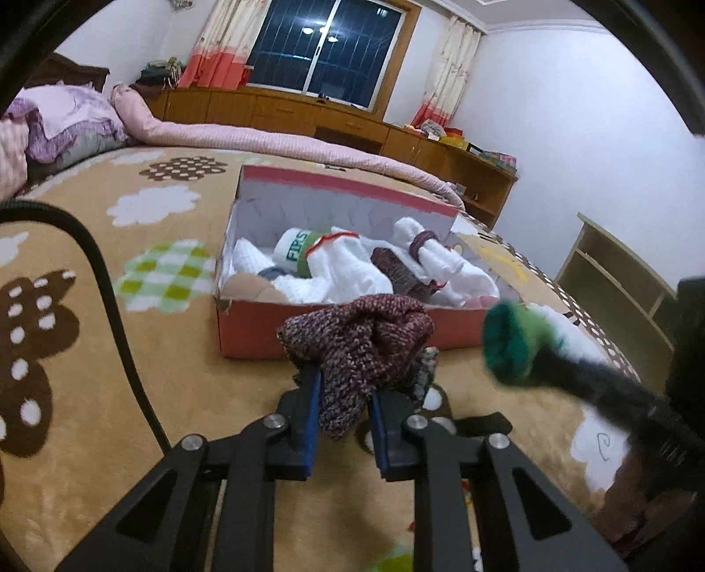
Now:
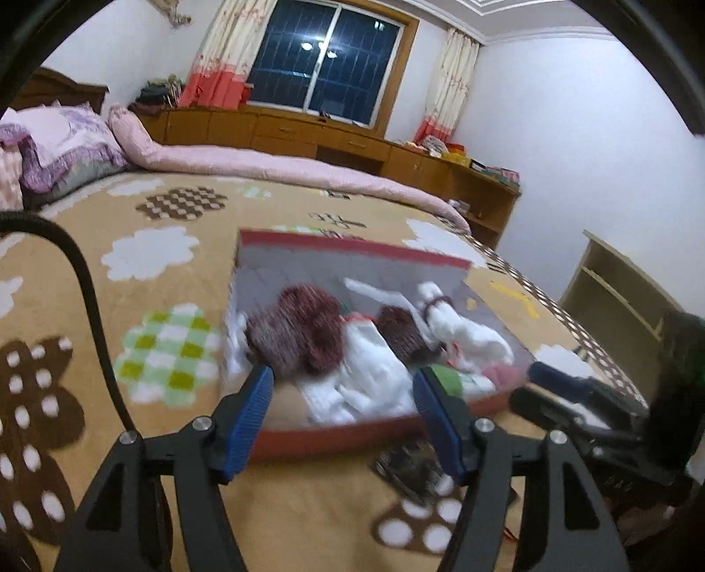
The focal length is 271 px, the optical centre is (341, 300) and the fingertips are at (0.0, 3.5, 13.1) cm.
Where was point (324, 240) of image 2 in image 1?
[320, 179]
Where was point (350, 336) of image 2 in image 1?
[337, 249]
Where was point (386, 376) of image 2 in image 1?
[372, 285]
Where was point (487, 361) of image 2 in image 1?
[473, 294]
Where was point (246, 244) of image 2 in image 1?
[245, 178]
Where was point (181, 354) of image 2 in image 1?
[179, 273]
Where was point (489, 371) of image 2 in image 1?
[475, 300]
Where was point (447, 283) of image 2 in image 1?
[435, 228]
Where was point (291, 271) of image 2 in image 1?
[287, 206]
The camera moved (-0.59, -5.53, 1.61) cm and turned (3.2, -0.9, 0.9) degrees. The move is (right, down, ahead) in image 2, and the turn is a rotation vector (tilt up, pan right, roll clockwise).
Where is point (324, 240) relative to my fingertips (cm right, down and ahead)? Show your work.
Match in image 1: (320, 179)
Lens distortion: too large to triangulate
Estimated depth ≈ 24.9 cm
Right of the camera = (x - centre x) * depth / focal length = (324 - 341) * 24.9 / 271 = -1.6 cm
Down from the camera = (y - centre y) * depth / focal length = (240 - 300) * 24.9 / 271 = -5.5 cm
Offset = (right, down, depth) - fingertips = (-1.6, -5.5, 24.9) - (0.0, 3.5, 13.1) = (-1.6, -9.0, 11.8) cm
Between the fingers? no
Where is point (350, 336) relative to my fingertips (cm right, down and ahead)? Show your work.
Match in image 1: (337, 249)
Lens distortion: small
Corrected for the turn = (337, 249) rotated by (-3.2, 0.9, -0.9) degrees = (341, 265)
Disparity in y = 265 - 336 = -71 px
Pixels from centre = 265 - 300 = -35 px
Depth = (focal length * move down - pixels from centre * move ahead) / disparity = (271 * (-5.53) - (-35) * 1.61) / (-71) = (-1498.63 - (-56.35)) / (-71) = -1442.28 / (-71) = 20.3 cm
Right of the camera = (x - centre x) * depth / focal length = (350 - 341) * 20.3 / 271 = 0.7 cm
Down from the camera = (y - centre y) * depth / focal length = (336 - 300) * 20.3 / 271 = 2.7 cm
Offset = (right, down, depth) - fingertips = (0.7, 2.7, 20.3) - (0.0, 3.5, 13.1) = (0.7, -0.8, 7.2) cm
Between the fingers? no
